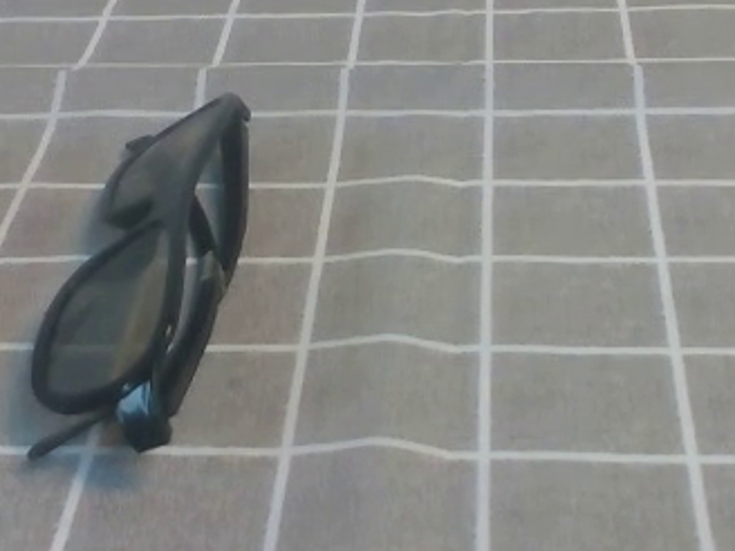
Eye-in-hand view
distance camera to the spot at pixel (691, 484): 33 centimetres.
distance camera to the spot at pixel (673, 66): 50 centimetres.
distance camera to the spot at pixel (597, 493): 33 centimetres.
distance camera to the spot at pixel (50, 366): 37 centimetres.
distance camera to the spot at pixel (633, 332): 38 centimetres.
